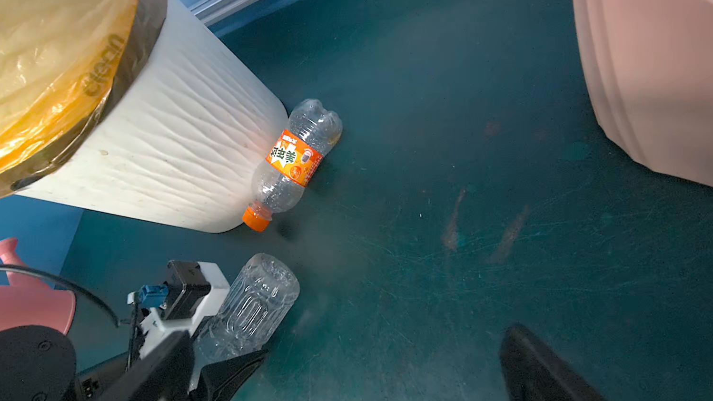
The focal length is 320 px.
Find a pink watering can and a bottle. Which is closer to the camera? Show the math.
Pink watering can: pixel (20, 303), depth ≈ 51.3 cm
Bottle: pixel (309, 139), depth ≈ 36.1 cm
Compare the depths: 36.1 < 51.3
Closer: bottle
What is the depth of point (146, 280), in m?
0.501
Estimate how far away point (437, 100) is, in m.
0.351
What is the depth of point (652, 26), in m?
0.141
